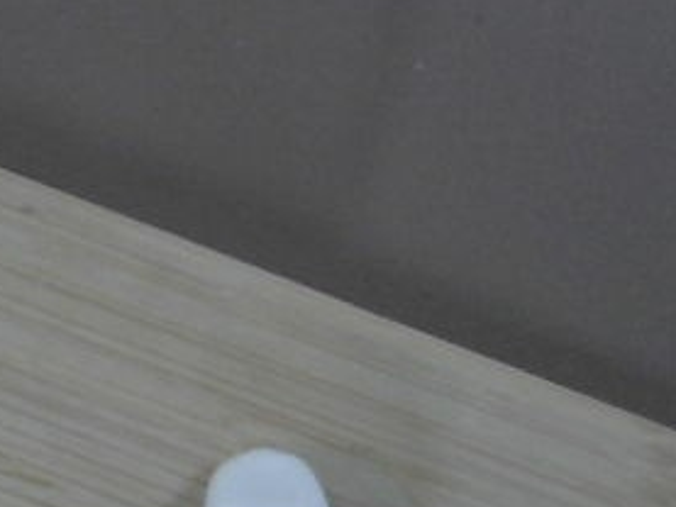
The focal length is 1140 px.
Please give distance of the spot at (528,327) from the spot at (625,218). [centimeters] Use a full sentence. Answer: Going straight from the spot at (528,327) to the spot at (625,218) covers 2.2 centimeters.
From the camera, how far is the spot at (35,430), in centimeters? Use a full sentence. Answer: By my estimate, the spot at (35,430) is 15.5 centimeters from the camera.
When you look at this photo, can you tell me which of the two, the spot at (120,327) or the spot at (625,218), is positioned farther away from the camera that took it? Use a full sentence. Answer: Of the spot at (120,327) and the spot at (625,218), the more remote from the camera is the spot at (625,218).
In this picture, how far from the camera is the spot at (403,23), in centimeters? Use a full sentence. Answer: The range from the camera to the spot at (403,23) is 17.6 centimeters.
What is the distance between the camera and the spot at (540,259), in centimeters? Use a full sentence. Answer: From where the picture was taken, the spot at (540,259) is about 17.9 centimeters away.
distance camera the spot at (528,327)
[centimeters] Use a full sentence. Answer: The estimated depth of the spot at (528,327) from the camera is 17.9 centimeters.
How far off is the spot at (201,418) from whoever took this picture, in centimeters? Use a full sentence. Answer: The camera sees the spot at (201,418) at a depth of 15.9 centimeters.
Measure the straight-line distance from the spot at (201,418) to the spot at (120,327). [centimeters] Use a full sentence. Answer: From the spot at (201,418) to the spot at (120,327) it is 1.7 centimeters.
